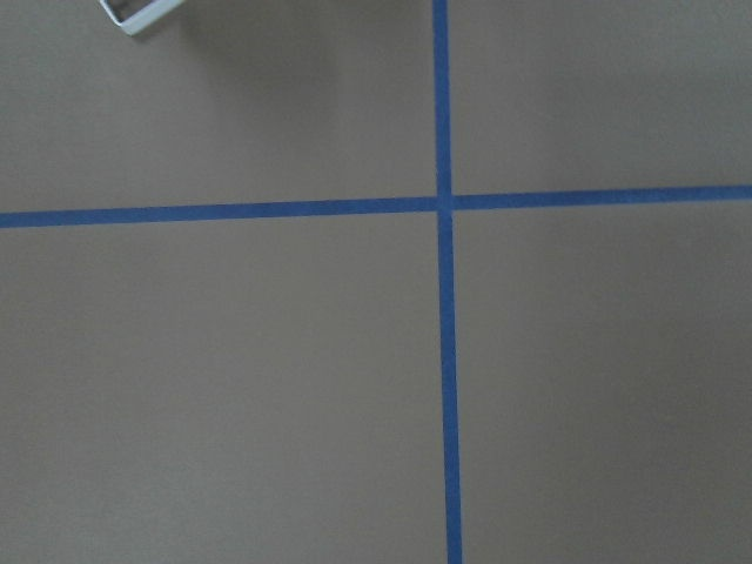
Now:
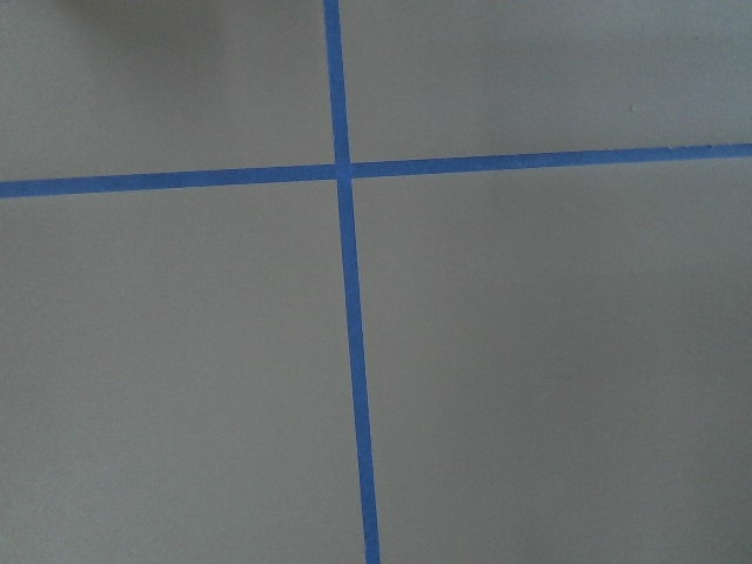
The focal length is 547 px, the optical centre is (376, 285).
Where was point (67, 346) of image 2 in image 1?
[129, 353]
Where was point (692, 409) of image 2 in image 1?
out of view
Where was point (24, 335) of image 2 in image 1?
[88, 342]
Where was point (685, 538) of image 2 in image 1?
out of view
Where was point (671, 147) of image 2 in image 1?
out of view
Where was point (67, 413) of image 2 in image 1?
[129, 420]
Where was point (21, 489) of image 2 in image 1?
[87, 494]
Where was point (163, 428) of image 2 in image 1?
[222, 439]
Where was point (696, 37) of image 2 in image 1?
out of view
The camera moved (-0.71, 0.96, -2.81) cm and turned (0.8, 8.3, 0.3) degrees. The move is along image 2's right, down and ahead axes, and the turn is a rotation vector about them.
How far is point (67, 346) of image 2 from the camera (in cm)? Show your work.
Same point in image 1: (129, 353)
Lens distortion: small
With the camera's turn undone = (129, 353) rotated by (-0.8, -8.3, -0.3) degrees = (26, 368)
Parallax in x = 26 - 67 = -41 px
Pixels from centre = 26 - 376 = -350 px
Depth = (focal length × move right - pixels from centre × move ahead) / parallax = (547 × (-0.71) - (-350) × (-2.81)) / (-41) = (-388.37 - 983.5) / (-41) = -1371.87 / (-41) = 33.5 cm
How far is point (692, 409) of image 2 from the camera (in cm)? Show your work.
Same point in image 1: out of view, so can't triangulate
Depth ≈ 39.3 cm
